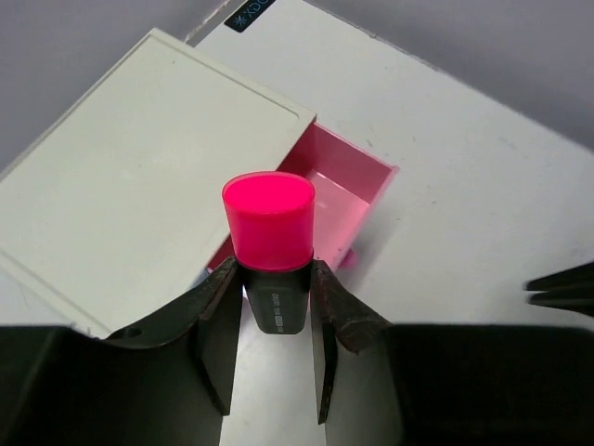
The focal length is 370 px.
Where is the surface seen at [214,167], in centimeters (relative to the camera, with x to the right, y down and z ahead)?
(-5.7, -4.5, 27.9)

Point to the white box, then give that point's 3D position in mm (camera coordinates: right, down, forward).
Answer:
[139,177], at (-114, -37, 275)

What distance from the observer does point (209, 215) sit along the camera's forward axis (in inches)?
10.42

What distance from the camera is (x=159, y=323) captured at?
0.08 meters

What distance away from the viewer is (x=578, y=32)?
0.43 metres

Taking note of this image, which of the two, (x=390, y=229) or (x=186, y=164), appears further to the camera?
(x=390, y=229)

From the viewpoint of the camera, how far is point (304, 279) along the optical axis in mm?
137

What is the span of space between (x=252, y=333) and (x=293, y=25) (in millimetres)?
448

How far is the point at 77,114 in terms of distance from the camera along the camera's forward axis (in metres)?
0.29

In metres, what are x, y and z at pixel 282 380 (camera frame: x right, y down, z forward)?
(-0.008, 0.158, 0.374)

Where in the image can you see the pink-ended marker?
(269, 223)

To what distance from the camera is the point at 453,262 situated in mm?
423

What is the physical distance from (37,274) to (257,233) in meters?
0.21

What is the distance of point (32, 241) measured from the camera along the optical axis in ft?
0.84

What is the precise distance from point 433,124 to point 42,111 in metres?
0.49

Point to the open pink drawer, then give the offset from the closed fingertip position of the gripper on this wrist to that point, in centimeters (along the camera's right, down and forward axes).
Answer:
(345,194), offset (5.9, -4.8, 20.6)

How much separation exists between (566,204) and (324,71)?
1.187ft

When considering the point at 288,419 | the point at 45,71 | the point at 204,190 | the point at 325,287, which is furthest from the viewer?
the point at 45,71

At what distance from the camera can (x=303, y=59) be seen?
0.52 m

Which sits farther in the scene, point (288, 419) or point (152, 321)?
point (288, 419)
